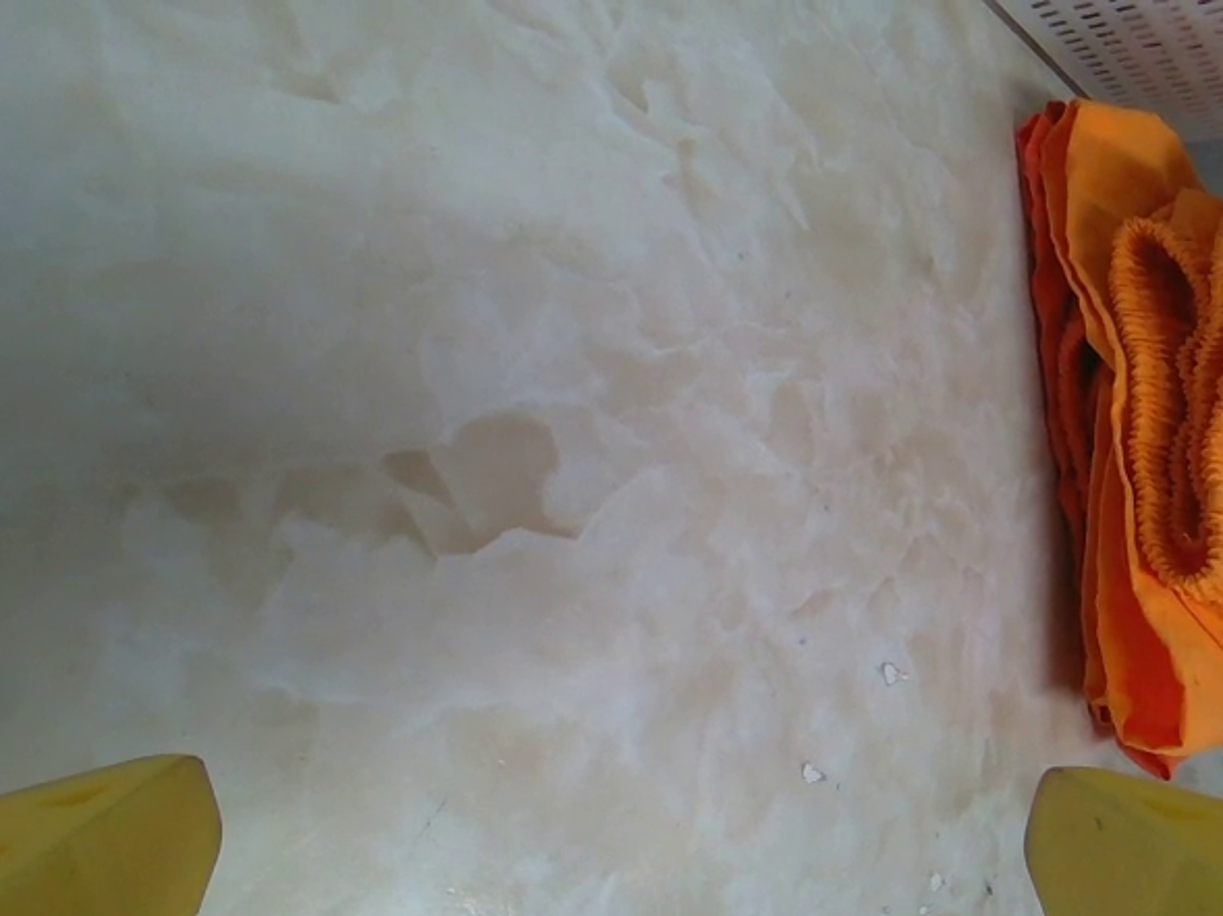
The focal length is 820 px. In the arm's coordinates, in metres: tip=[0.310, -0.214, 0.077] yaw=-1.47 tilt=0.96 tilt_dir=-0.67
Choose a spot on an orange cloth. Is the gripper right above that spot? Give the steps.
Orange cloth: at (1161, 285)
Where the gripper would land: (359, 753)
Offset right in the image ≈ 0.323 m
Offset up in the image ≈ 0.170 m
Image right, in the arm's axes = (cos(yaw), sin(yaw)) = (cos(-1.47), sin(-1.47)) = (0.101, -0.995)
Image up, in the arm's axes = (-sin(yaw), cos(yaw)) = (0.995, 0.101)
Move = offset right · image right + offset up · image up = 0.323 · (0.101, -0.995) + 0.170 · (0.995, 0.101) = (0.202, -0.304) m
Target = tip + move = (0.310, -0.214) + (0.202, -0.304) = (0.512, -0.518) m
Distance to move = √(0.202² + (-0.304)²) = 0.365 m
Lined up (within 0.02 m)? 0.365 ≥ 0.02, so no
